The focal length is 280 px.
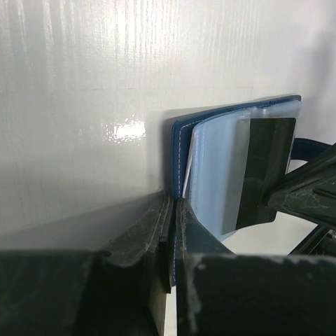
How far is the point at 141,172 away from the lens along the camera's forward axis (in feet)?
0.443

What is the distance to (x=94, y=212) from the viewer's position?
122mm

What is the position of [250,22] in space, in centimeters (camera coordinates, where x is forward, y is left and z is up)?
(16.1, -5.0, 8.7)

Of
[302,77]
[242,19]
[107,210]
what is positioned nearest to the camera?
[107,210]

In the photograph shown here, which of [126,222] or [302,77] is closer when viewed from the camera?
[126,222]

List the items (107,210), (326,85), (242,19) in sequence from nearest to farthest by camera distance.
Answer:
(107,210)
(242,19)
(326,85)

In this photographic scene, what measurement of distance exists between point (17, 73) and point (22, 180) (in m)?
0.036

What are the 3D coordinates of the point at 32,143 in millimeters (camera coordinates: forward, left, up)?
(97, 47, 8)

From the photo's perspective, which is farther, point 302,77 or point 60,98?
point 302,77

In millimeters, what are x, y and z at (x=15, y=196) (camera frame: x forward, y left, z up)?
(98, 53, -10)

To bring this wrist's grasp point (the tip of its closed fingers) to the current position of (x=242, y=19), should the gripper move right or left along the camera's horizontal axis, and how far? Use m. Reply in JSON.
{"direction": "right", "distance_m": 0.039}

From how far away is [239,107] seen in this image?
17.3 centimetres

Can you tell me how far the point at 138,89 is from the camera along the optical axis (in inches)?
4.72

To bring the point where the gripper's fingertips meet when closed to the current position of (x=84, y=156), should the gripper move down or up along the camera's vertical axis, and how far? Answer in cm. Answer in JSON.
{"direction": "up", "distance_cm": 2.2}

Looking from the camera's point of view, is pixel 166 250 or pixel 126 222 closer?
pixel 166 250

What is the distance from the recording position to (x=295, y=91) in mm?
229

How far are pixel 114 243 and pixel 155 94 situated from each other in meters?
0.072

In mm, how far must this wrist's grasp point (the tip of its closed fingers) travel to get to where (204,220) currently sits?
34

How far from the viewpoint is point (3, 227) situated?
0.321 ft

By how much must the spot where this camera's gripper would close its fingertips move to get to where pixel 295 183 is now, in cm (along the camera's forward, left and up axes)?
(4.9, -9.1, 0.6)

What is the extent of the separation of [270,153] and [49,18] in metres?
0.161

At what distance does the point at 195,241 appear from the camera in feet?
0.280

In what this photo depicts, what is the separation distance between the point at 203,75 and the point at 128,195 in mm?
74

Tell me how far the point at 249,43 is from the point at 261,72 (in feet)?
0.083

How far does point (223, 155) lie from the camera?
0.166m

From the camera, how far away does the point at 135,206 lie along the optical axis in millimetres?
138

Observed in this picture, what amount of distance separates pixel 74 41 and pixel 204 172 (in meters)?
0.093
